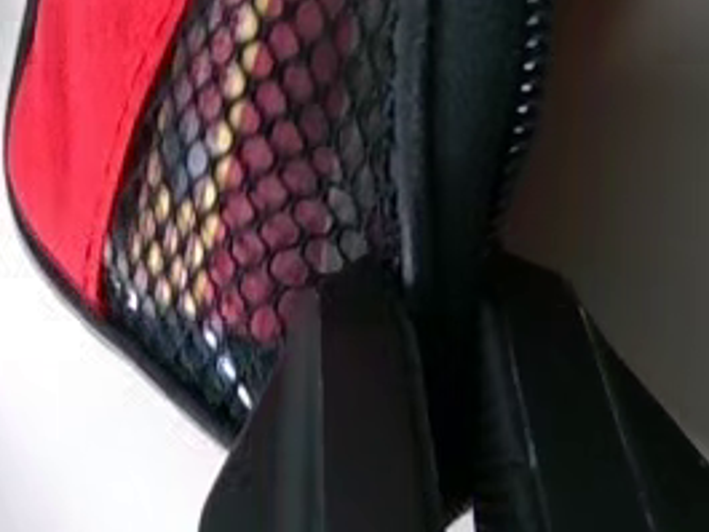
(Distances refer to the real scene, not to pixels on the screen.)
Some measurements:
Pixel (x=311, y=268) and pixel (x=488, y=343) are 1.1 inches apart.
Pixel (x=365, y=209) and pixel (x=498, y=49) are 0.8 inches apart.
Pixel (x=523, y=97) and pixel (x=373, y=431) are 1.2 inches apart.
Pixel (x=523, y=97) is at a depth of 3.3 inches.
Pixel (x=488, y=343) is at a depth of 3.1 inches.
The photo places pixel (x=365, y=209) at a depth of 3.8 inches.
